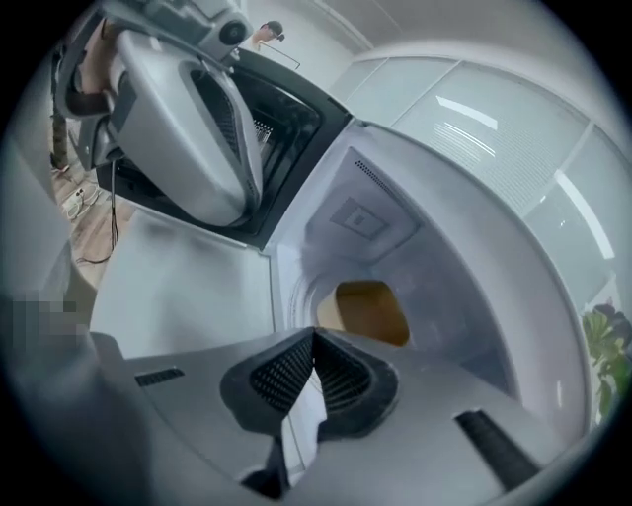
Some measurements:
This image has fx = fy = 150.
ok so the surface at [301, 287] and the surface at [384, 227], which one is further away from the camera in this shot The surface at [384, 227] is further away.
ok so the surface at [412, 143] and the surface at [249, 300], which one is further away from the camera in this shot The surface at [249, 300] is further away.
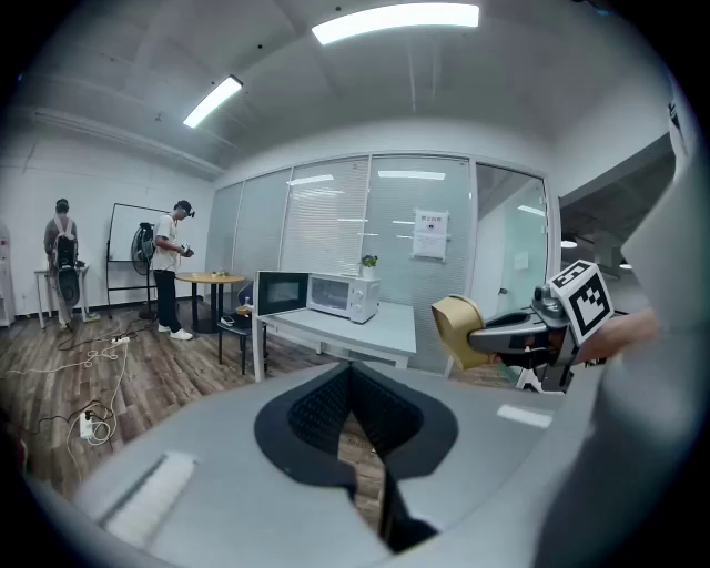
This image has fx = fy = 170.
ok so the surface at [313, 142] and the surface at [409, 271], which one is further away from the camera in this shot The surface at [313, 142] is further away.
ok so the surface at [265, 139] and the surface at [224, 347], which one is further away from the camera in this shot The surface at [265, 139] is further away.
